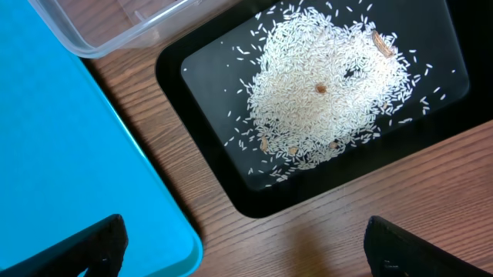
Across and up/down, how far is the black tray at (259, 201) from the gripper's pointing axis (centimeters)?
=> 1.6 centimeters right, 11.4 centimeters down
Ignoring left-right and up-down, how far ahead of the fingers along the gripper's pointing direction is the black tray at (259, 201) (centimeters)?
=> 15.8 centimeters
